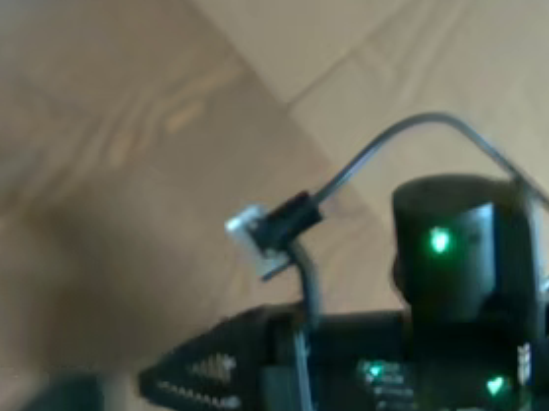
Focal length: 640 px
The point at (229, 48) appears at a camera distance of 36.6 inches.
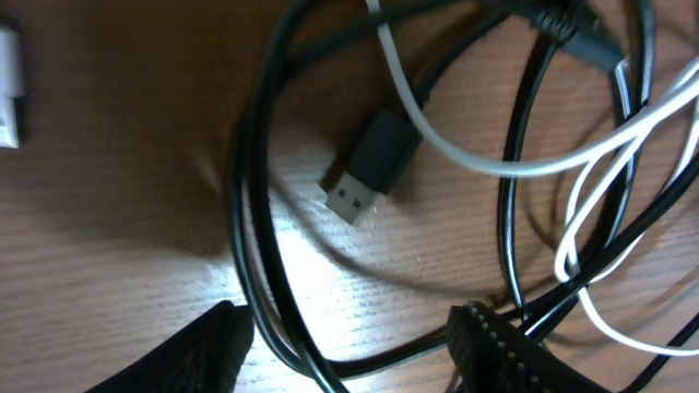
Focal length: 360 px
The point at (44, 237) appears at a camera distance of 3.7 inches.
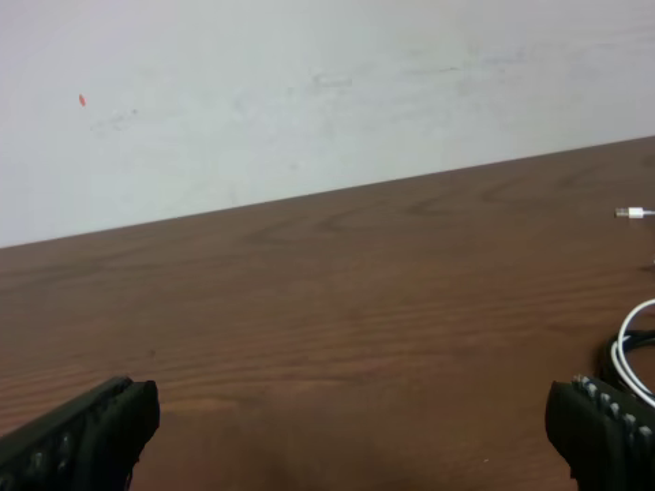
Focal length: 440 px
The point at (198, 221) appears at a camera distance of 23.4 inches.
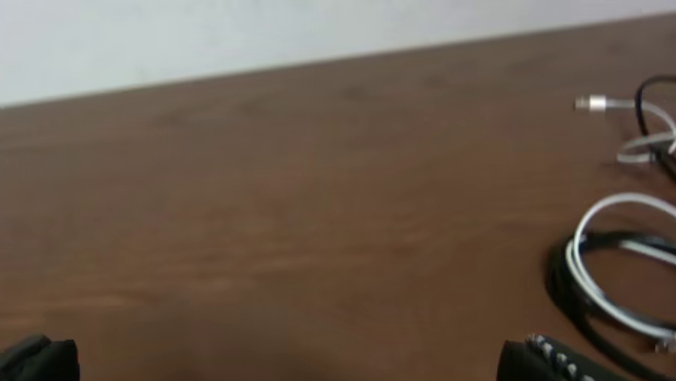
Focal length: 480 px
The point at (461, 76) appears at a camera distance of 21.6 inches.
